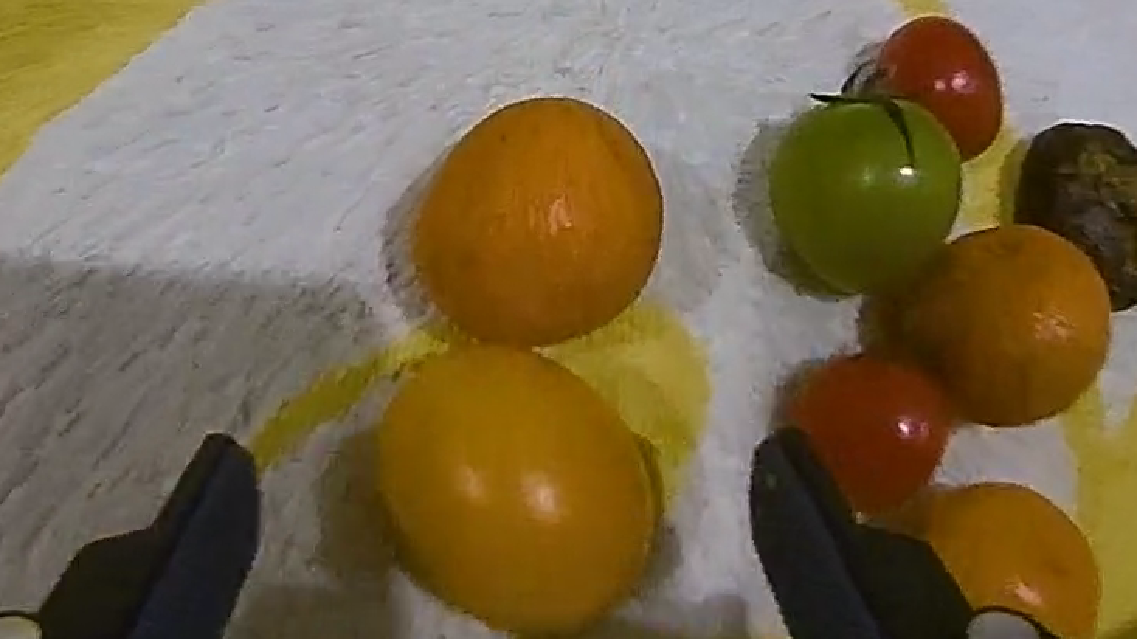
Which one, the orange at pixel (539,219) or the dark fruit at pixel (1097,211), is not the leftmost of the two?
the dark fruit
For the orange at pixel (539,219) to have a smaller x coordinate than the green tomato at pixel (864,188), which way must the x-axis increase across the image: left or right?
right
Suppose the green tomato at pixel (864,188) and the dark fruit at pixel (1097,211) swapped spots. In the image, which side of the green tomato at pixel (864,188) would the dark fruit at pixel (1097,211) then be on: left or right?
left
Which half of the picture (right or left) would you mask so that the part of the white-and-yellow towel at pixel (50,141) stays visible?
right
